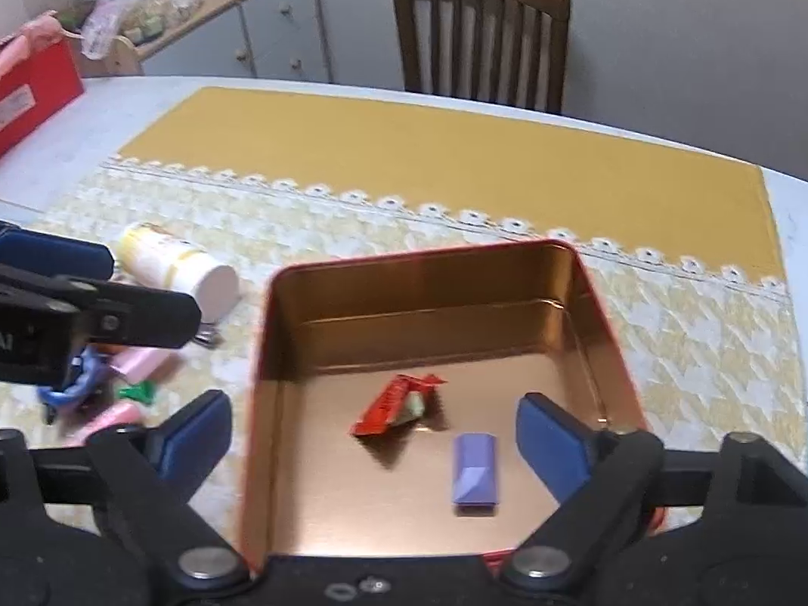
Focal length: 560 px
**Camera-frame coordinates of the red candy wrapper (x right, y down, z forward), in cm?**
(1.0, 7.0, 28.6)

